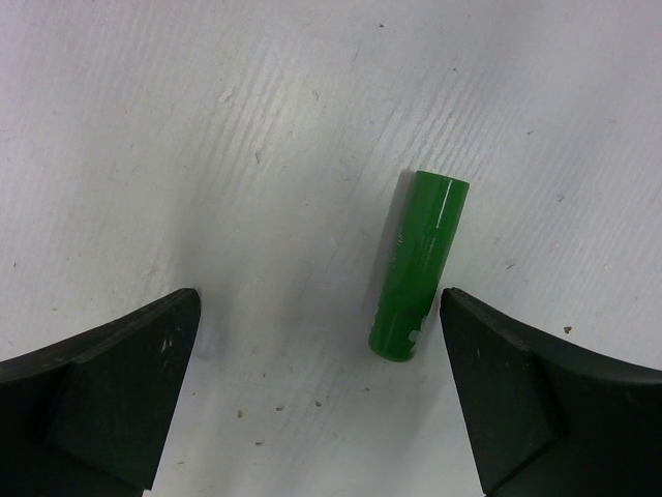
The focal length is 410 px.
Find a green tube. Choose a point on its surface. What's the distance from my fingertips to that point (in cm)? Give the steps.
Where the fingertips would meet: at (317, 298), depth ≈ 14.9 cm
Green tube: at (430, 217), depth ≈ 13.4 cm
Ahead = object depth - fingertip depth = 13.4 - 14.9 = -1.5 cm
Right of the fingertips ≈ 3.8 cm
Down from the fingertips ≈ -2.8 cm
Distance = √(ahead² + right² + down²) = √((-1.5)² + 3.8² + (-2.8)²) = 5.0 cm
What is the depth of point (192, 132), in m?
0.139
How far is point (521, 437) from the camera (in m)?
0.087
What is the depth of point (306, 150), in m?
0.143
